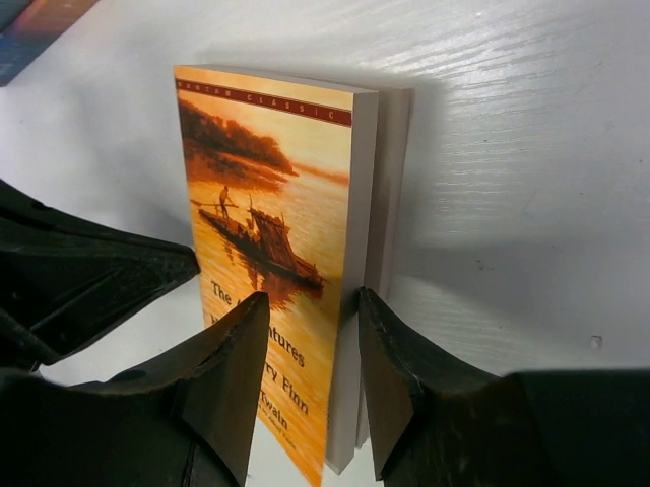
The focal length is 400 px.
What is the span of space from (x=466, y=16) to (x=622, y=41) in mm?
39

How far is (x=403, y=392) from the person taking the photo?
0.202 feet

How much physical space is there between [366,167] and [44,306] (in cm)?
17.1

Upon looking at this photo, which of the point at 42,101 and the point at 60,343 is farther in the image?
the point at 42,101

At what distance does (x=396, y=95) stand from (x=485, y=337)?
9.1 centimetres

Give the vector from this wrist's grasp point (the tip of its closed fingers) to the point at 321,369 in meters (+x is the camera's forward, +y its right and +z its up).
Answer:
(0.007, 0.003, -0.029)

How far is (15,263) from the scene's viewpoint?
0.180 meters

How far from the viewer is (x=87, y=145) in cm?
29.0

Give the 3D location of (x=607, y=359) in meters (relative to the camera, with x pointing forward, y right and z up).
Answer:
(0.122, 0.087, -0.035)

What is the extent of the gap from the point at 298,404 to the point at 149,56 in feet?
0.621

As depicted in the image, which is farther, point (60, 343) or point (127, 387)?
point (60, 343)

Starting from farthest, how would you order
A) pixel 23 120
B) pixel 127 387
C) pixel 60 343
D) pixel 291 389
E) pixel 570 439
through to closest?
pixel 23 120 > pixel 60 343 > pixel 291 389 > pixel 127 387 > pixel 570 439

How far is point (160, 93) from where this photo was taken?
0.698 ft

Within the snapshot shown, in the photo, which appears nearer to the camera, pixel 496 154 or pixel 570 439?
pixel 570 439

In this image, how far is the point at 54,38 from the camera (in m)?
0.259

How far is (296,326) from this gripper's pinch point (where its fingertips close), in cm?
1.9

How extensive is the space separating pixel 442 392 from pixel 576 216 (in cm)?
9.7

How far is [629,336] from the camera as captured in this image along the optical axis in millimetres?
116

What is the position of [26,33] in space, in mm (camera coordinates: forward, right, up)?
(250, -189, 134)

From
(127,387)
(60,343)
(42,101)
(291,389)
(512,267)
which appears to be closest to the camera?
(127,387)

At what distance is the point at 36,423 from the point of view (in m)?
0.035

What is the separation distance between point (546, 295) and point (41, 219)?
0.214 m

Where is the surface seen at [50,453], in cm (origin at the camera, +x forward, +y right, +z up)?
(3.7, -2.6, -1.9)

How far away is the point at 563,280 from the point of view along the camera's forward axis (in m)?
0.122

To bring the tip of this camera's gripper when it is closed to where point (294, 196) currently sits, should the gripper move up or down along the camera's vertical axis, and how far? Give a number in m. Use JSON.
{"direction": "up", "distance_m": 0.036}

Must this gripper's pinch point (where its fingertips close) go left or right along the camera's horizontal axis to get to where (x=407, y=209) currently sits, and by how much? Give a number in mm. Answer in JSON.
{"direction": "right", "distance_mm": 35}

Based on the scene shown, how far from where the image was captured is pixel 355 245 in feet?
0.433
